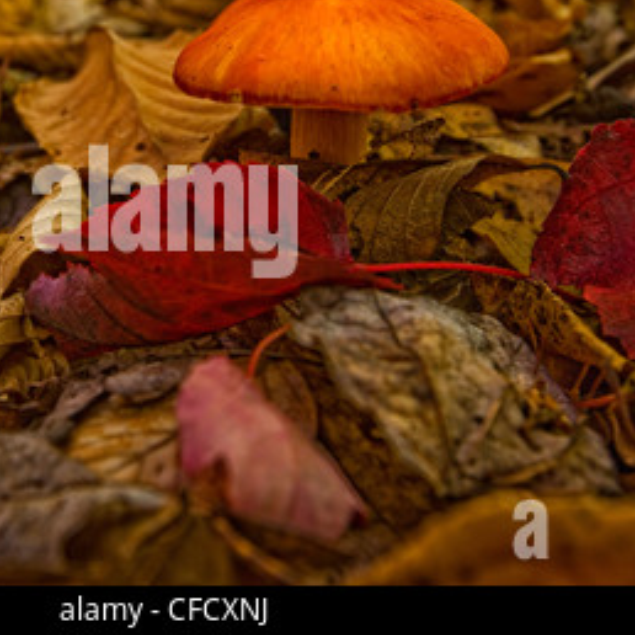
[INFO] 3D dist the red leaf at pixel (185, 269) to the mushroom stem at pixel (331, 136) (inches): 2.3
[INFO] true distance the mushroom at pixel (340, 52) to the brown leaf at pixel (439, 404) (inches): 2.6
